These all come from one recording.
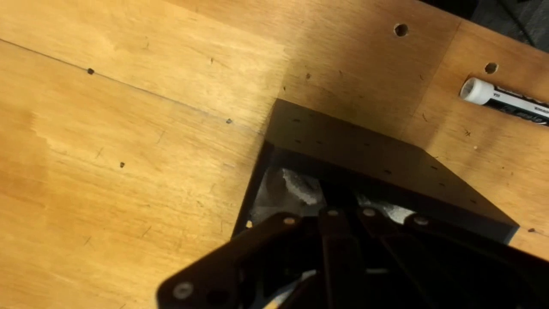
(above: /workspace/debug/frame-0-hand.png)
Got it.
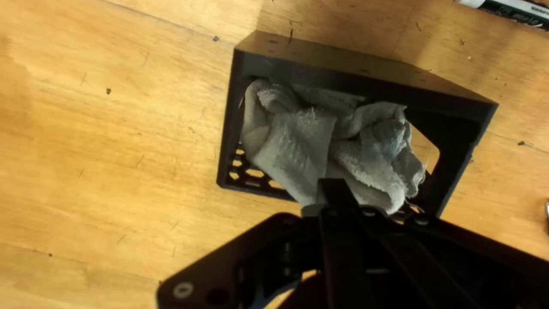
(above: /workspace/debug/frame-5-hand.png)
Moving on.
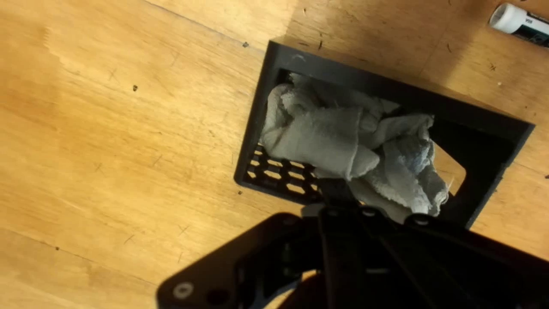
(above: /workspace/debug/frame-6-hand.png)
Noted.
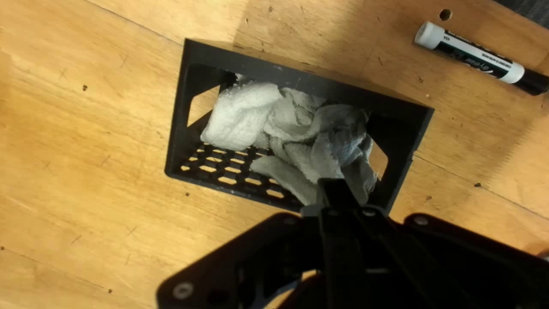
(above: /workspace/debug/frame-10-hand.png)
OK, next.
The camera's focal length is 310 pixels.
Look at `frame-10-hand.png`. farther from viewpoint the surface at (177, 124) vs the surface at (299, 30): The surface at (299, 30).
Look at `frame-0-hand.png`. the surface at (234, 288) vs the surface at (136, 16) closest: The surface at (234, 288).
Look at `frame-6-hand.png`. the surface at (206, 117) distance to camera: 11.9 inches.
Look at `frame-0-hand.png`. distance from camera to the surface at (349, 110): 10.8 inches.
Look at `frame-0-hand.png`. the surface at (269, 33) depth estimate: 10.1 inches.
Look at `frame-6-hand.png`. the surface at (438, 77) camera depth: 10.6 inches.
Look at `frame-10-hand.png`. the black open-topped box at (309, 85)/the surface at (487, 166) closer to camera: The black open-topped box at (309, 85).
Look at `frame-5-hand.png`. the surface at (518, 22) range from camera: 9.8 inches.
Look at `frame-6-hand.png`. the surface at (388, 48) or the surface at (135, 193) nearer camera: The surface at (388, 48).
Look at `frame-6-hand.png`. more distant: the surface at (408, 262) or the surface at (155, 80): The surface at (155, 80).
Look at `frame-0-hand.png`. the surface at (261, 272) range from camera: 4.0 inches.
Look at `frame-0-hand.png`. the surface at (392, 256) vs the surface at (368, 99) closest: The surface at (392, 256).
